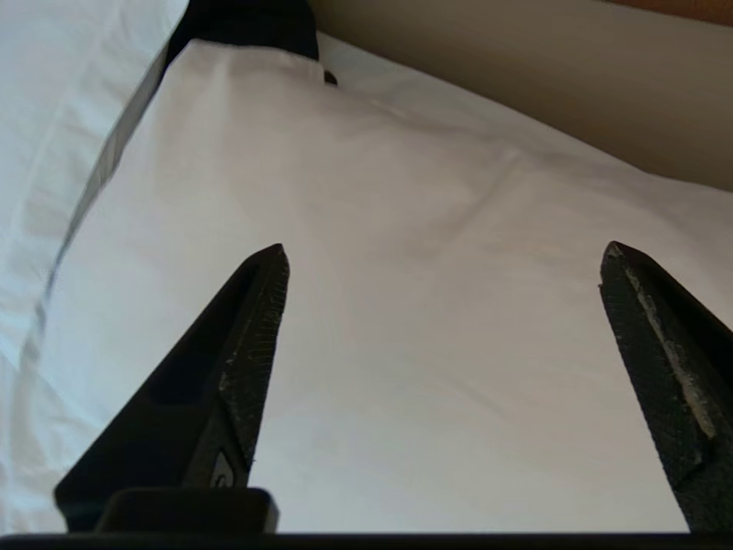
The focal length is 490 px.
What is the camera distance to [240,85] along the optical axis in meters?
0.409

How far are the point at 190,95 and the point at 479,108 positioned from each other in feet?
1.102

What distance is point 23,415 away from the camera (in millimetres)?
599

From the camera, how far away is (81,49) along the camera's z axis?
524mm

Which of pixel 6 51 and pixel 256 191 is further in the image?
pixel 6 51

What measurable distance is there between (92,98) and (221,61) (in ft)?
0.655

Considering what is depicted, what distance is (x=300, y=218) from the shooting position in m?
0.333

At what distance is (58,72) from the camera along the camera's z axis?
0.525 meters

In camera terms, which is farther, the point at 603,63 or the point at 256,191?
the point at 603,63

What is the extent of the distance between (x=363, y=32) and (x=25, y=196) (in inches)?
18.50

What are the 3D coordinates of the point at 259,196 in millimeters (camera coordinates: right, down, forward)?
(-74, -54, 349)

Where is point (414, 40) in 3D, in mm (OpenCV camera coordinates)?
(64, -316, 654)

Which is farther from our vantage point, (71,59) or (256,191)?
(71,59)

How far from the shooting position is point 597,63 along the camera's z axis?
505 millimetres

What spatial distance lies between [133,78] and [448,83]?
0.370 metres

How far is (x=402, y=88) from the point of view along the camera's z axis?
2.082 feet

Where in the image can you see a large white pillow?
[406, 291]

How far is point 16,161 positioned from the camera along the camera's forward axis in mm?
534
